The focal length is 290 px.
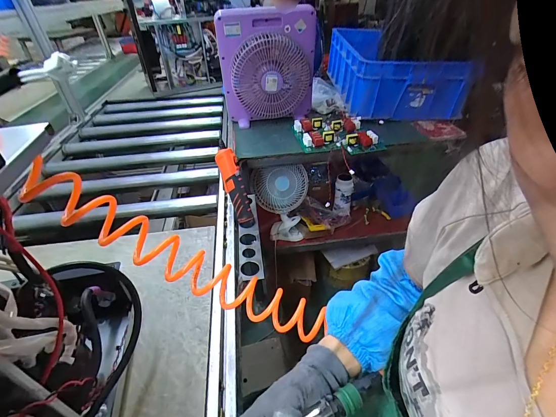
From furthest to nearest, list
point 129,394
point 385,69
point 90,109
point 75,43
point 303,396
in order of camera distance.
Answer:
1. point 75,43
2. point 90,109
3. point 385,69
4. point 129,394
5. point 303,396

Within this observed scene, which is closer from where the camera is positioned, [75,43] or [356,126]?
[356,126]

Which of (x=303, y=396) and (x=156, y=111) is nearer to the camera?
(x=303, y=396)

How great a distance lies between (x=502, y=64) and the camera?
945mm

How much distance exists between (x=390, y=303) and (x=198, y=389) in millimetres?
290

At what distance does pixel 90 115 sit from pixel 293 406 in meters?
1.345

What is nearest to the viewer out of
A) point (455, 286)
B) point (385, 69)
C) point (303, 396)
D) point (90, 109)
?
point (455, 286)

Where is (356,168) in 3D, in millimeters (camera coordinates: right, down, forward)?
(366, -188, 1343)

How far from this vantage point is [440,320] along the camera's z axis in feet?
0.770

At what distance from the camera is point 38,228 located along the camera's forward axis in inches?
28.65

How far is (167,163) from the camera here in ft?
3.225

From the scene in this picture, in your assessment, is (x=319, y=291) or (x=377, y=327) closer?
(x=377, y=327)

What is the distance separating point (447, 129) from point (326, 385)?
0.971 metres

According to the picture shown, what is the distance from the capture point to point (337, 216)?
1.126 metres

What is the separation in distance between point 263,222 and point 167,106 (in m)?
0.672

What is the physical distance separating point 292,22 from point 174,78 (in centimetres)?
66.8

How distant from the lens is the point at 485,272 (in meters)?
0.186

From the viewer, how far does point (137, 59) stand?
5.000ft

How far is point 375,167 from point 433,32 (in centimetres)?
62.0

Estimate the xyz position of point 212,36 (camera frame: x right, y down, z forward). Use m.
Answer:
(-0.259, -0.682, 1.136)

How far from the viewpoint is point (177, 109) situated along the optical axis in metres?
1.248

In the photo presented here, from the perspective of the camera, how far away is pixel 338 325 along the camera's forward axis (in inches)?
14.40

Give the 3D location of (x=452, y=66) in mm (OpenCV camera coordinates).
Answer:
(556, -453, 912)
